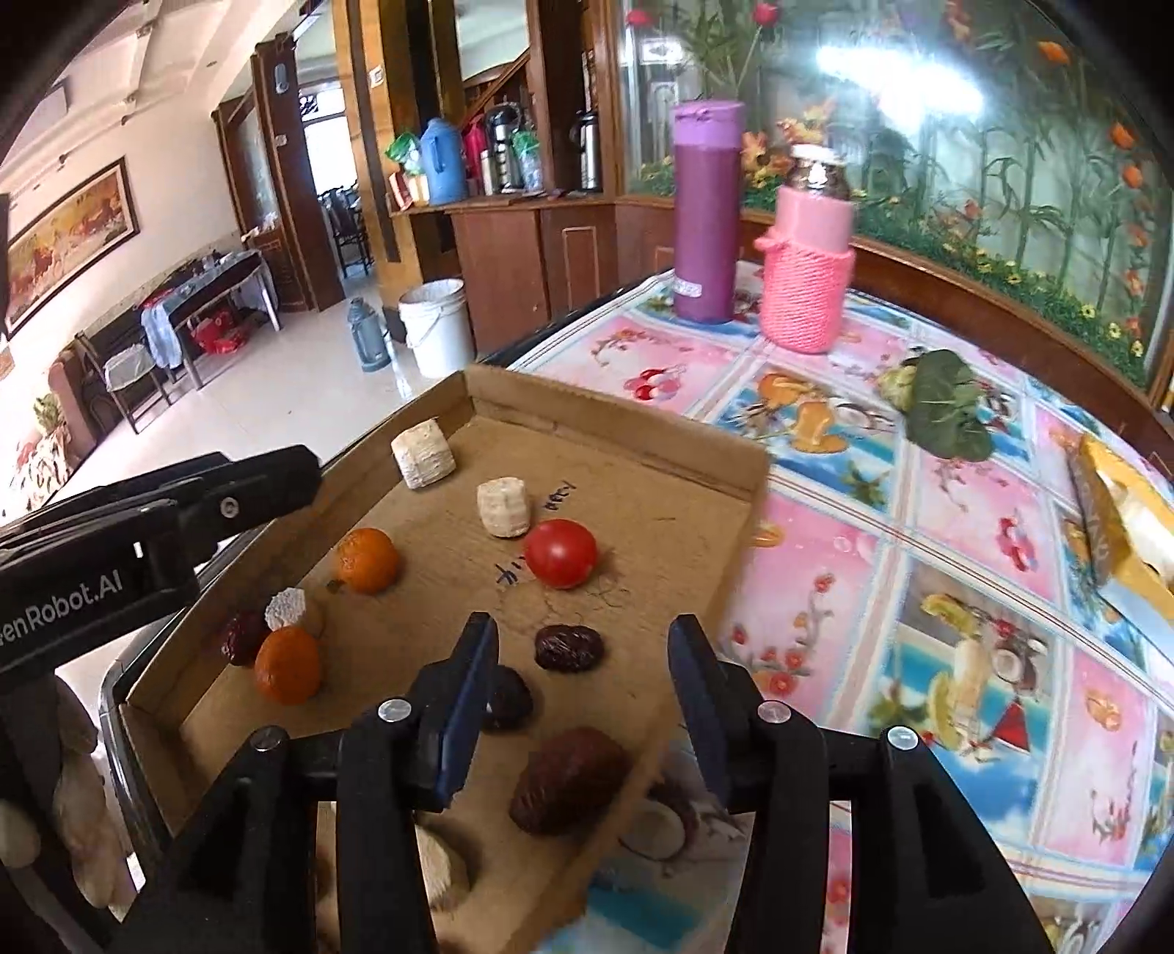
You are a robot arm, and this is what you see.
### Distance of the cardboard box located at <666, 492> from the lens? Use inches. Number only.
9.6

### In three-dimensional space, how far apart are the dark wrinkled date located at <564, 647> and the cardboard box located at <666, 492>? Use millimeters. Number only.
111

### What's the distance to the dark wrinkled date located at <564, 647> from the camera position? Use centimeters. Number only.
16.8

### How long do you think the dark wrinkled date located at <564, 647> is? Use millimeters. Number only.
27

